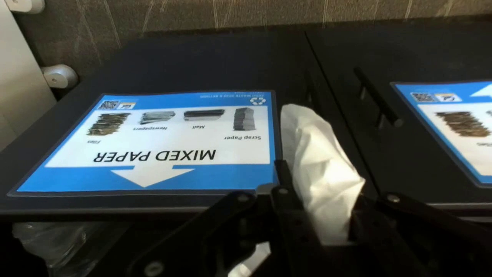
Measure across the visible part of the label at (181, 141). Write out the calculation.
Real span ≈ 28.5 cm
Edges: (61, 143), (274, 140)
Span in the image = sqrt((274 - 61)^2 + (143 - 140)^2) = 213 px
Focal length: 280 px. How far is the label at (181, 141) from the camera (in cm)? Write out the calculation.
Depth = focal length * real span / span in the image = 280 * 28.5 / 213 = 37.5 cm
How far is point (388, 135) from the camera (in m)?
0.36
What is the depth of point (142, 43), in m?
0.73
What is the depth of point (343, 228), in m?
0.11
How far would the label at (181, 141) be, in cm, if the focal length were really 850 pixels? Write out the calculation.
Depth = focal length * real span / span in the image = 850 * 28.5 / 213 = 113.7 cm
